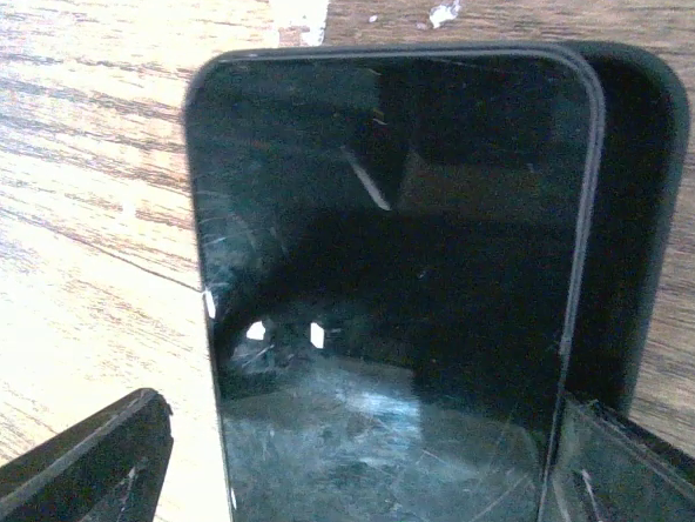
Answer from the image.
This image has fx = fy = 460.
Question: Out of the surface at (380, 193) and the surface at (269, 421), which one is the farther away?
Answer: The surface at (269, 421)

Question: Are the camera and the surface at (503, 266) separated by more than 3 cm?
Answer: Yes

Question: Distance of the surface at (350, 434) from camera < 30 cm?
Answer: Yes

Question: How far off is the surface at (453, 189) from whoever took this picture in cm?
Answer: 8.0 cm

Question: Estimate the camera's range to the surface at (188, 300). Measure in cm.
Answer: 13.4 cm

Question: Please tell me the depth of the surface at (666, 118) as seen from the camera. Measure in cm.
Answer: 7.7 cm

